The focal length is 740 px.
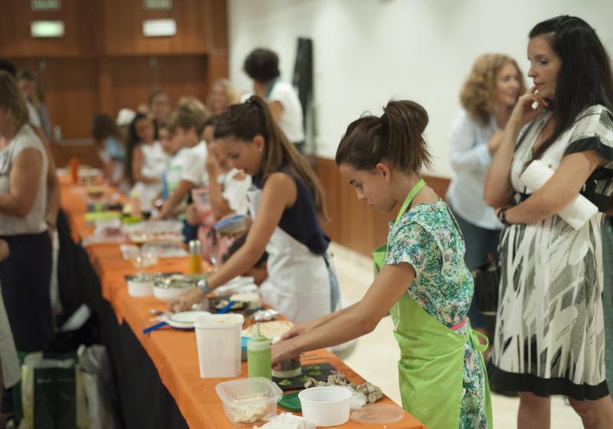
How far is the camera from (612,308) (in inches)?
128

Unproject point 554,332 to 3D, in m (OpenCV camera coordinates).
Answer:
(0.75, 0.36, 2.25)

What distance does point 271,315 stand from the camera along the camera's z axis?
2.43 meters

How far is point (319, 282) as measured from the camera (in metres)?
3.02

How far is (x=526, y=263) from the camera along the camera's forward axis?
229cm

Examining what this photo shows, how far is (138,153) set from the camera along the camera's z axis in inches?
242

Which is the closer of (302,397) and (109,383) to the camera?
(302,397)

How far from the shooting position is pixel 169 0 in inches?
437

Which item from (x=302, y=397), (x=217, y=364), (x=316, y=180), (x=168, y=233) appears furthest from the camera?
(x=168, y=233)

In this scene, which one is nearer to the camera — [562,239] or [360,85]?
[562,239]

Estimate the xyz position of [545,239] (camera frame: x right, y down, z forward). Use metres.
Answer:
(0.73, 0.08, 2.26)

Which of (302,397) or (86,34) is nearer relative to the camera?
(302,397)

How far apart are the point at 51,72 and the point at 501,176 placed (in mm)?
9877

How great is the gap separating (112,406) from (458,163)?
212cm

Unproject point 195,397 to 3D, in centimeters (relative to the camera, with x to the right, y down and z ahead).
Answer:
(-27, 44, 178)

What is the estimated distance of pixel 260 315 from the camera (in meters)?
2.41

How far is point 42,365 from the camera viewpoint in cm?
291

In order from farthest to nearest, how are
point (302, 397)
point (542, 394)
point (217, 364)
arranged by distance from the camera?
point (542, 394) > point (217, 364) > point (302, 397)

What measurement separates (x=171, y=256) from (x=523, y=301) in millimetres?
1809

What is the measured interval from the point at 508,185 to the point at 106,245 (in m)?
2.24

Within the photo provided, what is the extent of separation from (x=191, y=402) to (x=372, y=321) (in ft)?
1.58

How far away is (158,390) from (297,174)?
0.97 meters

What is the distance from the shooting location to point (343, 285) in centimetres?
588
